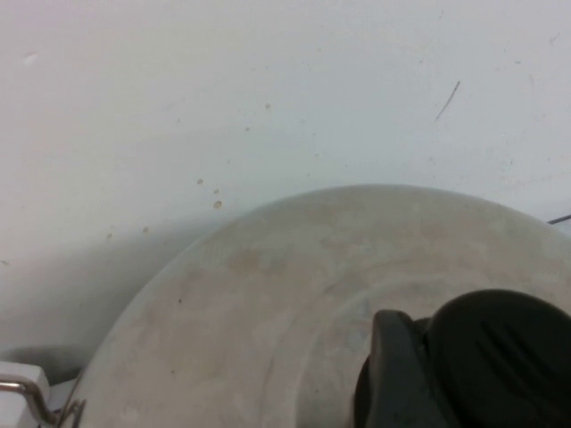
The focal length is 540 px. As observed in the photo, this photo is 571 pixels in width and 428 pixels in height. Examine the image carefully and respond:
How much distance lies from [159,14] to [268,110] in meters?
0.081

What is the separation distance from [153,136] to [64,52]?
0.061 meters

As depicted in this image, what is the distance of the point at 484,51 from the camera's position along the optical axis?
0.328m

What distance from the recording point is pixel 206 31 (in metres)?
0.246

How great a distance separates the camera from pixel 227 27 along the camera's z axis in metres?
0.248

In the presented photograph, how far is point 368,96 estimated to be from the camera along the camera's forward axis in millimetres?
315

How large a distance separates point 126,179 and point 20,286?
0.314ft

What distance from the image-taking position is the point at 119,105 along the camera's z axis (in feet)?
0.839

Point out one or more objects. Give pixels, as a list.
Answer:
- knob [504, 357]
- lid [268, 311]

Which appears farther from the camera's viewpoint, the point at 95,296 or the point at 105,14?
the point at 95,296

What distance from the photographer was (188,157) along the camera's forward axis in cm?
29.5

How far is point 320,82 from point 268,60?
0.036m

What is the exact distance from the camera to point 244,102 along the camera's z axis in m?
0.282

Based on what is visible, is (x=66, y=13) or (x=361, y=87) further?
(x=361, y=87)

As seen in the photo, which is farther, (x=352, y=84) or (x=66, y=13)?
(x=352, y=84)

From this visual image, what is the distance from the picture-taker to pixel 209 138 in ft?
0.954

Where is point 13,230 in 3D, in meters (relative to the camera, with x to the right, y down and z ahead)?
(-0.142, 0.005, 0.289)

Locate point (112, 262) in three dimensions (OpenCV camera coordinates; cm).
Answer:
(-10.4, 2.6, 33.2)
